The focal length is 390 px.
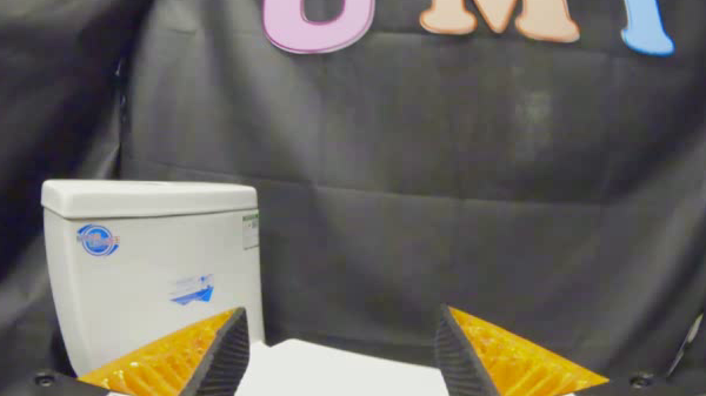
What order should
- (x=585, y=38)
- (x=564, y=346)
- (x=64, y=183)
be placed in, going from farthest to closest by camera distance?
1. (x=564, y=346)
2. (x=585, y=38)
3. (x=64, y=183)

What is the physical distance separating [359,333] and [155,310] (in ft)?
1.53

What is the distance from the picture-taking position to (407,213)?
0.75 meters

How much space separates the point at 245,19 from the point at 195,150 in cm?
35.9

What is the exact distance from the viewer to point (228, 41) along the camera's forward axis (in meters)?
0.77

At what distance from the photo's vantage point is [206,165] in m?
0.80

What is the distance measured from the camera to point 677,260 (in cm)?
64.2

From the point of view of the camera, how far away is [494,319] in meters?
0.74

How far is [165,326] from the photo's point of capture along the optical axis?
18.17 inches

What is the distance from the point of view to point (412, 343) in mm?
775

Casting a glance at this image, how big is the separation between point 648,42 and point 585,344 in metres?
0.79

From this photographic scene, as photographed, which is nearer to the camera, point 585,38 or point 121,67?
point 585,38

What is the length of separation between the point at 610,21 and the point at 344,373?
3.022 feet

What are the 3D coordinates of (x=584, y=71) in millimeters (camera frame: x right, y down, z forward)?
(473, -287, 644)

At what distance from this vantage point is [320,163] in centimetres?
76.9

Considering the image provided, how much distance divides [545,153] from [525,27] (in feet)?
0.97

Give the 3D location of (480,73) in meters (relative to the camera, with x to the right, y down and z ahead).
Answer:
(0.250, -0.275, 0.685)

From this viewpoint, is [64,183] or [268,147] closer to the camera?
[64,183]

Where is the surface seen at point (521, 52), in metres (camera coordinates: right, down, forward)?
(0.337, -0.326, 0.661)

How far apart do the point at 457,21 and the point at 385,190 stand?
0.41 meters

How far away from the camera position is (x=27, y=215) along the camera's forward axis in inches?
20.67

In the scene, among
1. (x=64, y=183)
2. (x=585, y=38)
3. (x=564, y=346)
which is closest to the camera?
(x=64, y=183)
